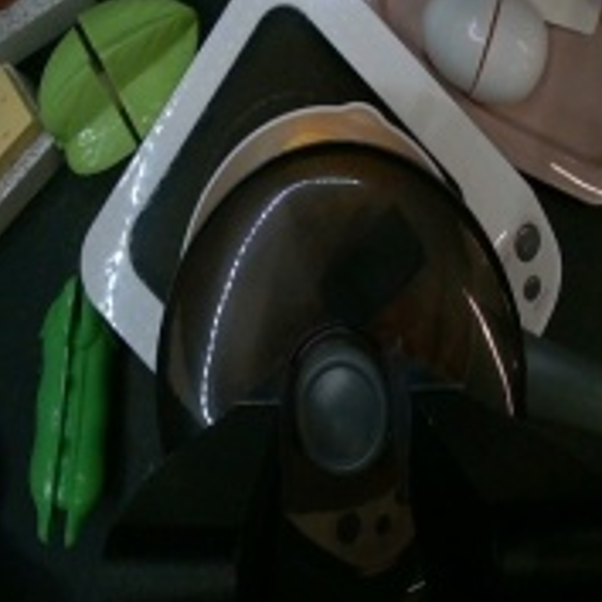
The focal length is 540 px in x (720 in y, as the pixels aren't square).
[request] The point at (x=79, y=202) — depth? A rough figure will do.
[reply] 0.27 m
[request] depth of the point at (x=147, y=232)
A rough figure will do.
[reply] 0.24 m
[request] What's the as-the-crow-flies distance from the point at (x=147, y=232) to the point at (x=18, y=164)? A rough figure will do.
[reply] 0.07 m
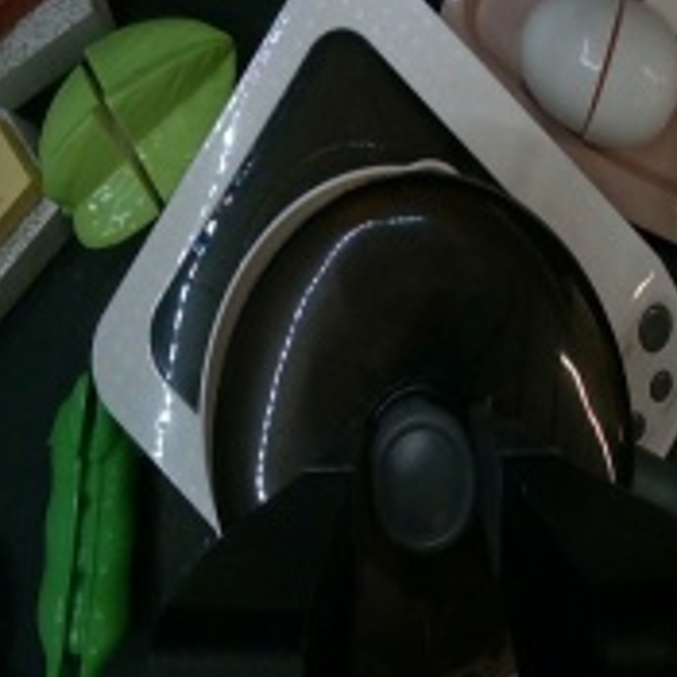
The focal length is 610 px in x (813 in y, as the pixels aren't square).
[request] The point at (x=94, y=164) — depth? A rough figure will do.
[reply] 0.22 m
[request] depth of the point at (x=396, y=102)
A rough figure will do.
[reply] 0.22 m
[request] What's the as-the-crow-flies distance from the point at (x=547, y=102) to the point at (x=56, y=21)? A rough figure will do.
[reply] 0.19 m
